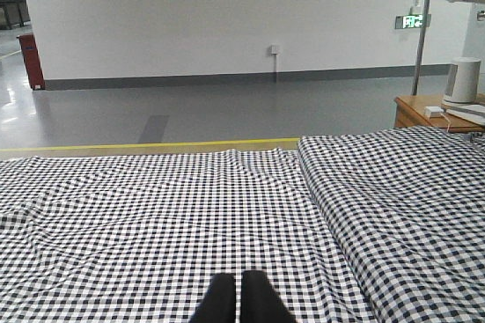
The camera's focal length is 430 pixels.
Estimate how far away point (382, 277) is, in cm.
75.5
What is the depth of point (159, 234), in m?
1.018
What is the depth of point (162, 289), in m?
0.839
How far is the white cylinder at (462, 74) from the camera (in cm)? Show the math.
Actual size: about 18.4 cm
Opposite edges: (459, 103), (464, 57)
Size in pixels = sqrt((464 - 459)^2 + (103 - 57)^2) = 46 px
Distance = focal length * actual size / size in pixels = 430 * 18.4 / 46 = 172.0 cm
